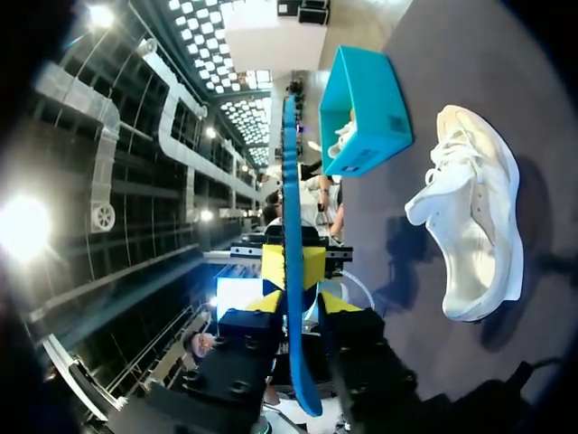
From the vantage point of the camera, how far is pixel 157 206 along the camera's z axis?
4614mm

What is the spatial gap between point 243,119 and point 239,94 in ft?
3.919

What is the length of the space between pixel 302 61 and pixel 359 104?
580.5cm

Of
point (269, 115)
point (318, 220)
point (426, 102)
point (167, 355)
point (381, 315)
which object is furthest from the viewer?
point (269, 115)

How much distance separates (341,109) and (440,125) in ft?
1.876

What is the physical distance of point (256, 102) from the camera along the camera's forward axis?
6.281 m

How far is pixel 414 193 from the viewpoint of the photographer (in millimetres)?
366

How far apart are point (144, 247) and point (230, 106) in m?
6.208

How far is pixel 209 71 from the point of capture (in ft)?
14.832

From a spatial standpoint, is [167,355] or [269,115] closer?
[167,355]

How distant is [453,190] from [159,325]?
266.51 inches

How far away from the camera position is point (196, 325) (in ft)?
19.250

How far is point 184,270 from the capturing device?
5.783 meters

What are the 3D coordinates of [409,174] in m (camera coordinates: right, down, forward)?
(0.249, -0.109, 0.379)

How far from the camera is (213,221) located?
7466 mm

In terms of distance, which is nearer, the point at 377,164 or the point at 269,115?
the point at 377,164

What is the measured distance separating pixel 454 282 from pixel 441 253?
145mm

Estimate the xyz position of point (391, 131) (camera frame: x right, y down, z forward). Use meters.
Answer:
(0.190, -0.192, 0.337)

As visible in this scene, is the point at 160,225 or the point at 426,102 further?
the point at 160,225

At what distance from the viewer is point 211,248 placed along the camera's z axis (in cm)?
745.0

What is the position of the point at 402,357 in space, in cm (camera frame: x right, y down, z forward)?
(26.3, 35.3, 35.2)

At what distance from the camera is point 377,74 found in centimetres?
33.6

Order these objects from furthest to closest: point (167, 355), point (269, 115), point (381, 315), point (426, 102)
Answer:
point (269, 115) > point (167, 355) > point (381, 315) > point (426, 102)
